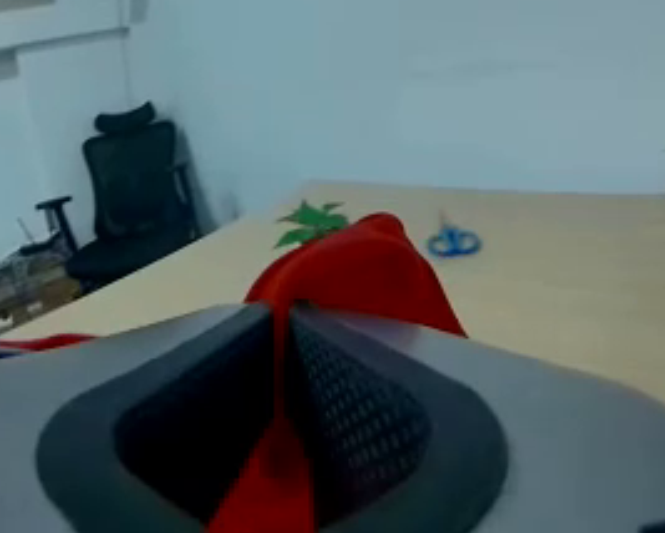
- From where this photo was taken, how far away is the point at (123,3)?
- 1.513 m
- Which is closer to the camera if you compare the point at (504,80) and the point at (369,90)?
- The point at (504,80)
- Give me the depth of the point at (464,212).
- 0.624 m
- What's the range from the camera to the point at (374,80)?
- 0.826 m
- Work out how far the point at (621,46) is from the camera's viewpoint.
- 0.464 m
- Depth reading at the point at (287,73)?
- 1.017 m
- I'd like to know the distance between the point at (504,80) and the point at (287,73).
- 0.654 m
